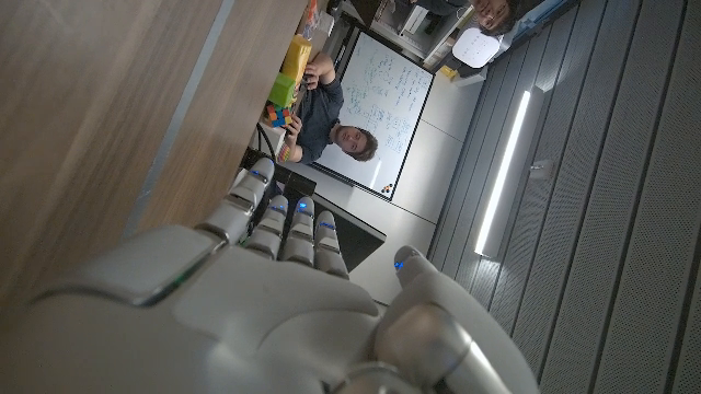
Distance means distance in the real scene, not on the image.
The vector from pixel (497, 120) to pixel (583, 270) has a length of 141.8 centimeters.
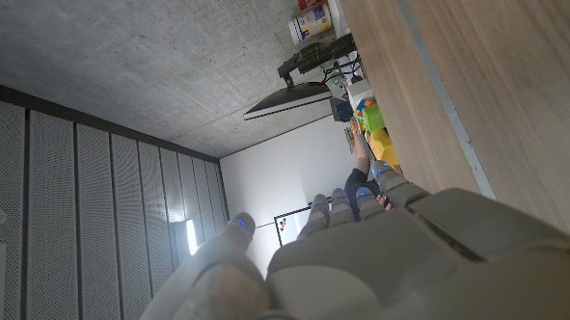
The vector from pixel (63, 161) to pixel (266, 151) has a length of 161.5 centimeters.
